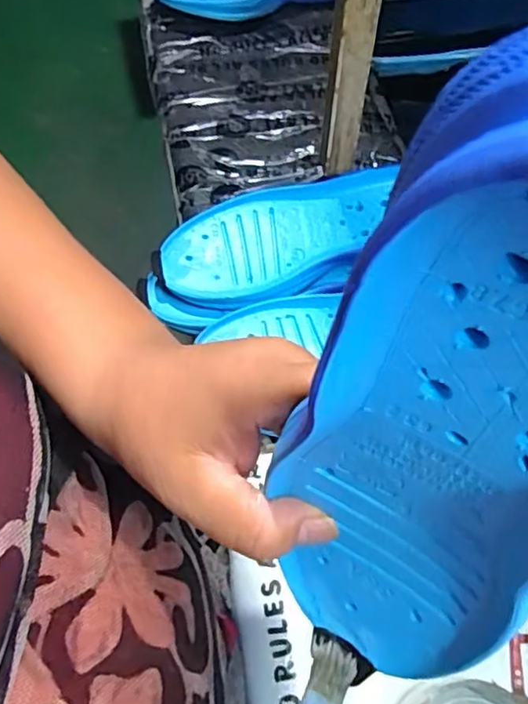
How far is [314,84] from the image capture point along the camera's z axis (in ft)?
2.134

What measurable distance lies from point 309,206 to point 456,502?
37.6cm

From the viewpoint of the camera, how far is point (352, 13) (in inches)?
15.75

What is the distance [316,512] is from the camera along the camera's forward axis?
0.224 meters

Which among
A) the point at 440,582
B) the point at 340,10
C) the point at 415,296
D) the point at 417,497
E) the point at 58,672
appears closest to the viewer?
the point at 415,296

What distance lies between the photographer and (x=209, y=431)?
8.87 inches

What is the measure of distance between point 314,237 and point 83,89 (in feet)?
4.811

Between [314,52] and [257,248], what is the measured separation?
0.295 meters

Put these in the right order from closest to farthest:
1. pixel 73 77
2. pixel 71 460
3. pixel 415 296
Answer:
pixel 415 296
pixel 71 460
pixel 73 77

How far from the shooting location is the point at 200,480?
22.9cm

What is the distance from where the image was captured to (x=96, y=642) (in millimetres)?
264

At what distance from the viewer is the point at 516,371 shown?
0.124 m

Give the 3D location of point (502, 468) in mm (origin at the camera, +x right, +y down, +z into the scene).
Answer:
(58, 28, 149)

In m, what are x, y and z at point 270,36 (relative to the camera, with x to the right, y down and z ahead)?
(0.009, -0.355, 0.680)

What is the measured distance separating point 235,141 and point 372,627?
0.486 metres

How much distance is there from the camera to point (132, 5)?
5.642ft

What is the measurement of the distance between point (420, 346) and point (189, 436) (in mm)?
117

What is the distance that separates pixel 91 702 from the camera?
0.250 meters

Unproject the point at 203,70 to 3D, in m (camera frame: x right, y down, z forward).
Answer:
(-0.064, -0.303, 0.656)

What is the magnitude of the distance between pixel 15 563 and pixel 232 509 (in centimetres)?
7.1

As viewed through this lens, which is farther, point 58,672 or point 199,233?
point 199,233

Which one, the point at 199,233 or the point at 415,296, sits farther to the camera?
the point at 199,233

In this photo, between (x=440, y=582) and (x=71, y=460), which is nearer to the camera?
(x=440, y=582)
